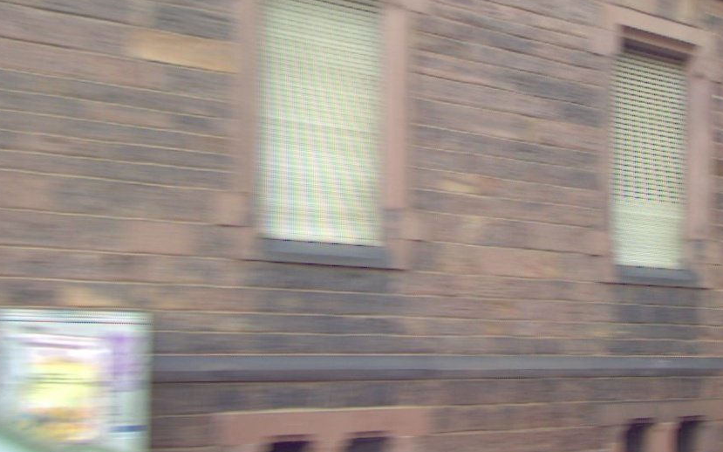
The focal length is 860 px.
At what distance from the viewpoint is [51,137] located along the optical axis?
18.4 ft

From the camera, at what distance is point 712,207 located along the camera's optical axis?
26.3ft

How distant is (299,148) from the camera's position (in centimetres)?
650

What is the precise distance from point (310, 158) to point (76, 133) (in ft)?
5.42

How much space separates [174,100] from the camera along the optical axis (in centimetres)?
597

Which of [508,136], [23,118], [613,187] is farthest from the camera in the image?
[613,187]

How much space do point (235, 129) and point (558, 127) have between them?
110 inches

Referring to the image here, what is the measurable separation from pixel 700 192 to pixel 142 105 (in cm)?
508

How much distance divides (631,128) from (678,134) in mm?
590

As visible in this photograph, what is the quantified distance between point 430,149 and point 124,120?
89.8 inches

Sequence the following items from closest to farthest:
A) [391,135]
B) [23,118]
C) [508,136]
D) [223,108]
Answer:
1. [23,118]
2. [223,108]
3. [391,135]
4. [508,136]

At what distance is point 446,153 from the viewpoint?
269 inches

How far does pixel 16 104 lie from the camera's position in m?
5.53

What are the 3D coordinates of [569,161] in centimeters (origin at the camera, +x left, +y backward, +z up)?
(-179, -733, 53)

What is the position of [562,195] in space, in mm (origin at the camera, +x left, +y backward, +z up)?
(-1706, -7217, 250)

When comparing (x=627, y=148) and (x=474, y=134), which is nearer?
(x=474, y=134)

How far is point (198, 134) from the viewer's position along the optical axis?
5.99m

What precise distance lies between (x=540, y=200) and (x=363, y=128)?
163 centimetres

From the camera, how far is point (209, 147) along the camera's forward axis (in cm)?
600

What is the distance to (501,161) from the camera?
7.03 meters

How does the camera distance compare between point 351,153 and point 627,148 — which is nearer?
point 351,153

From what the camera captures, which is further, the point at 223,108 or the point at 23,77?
the point at 223,108

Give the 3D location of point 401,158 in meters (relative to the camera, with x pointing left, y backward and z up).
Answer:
(-0.32, -6.61, 0.48)
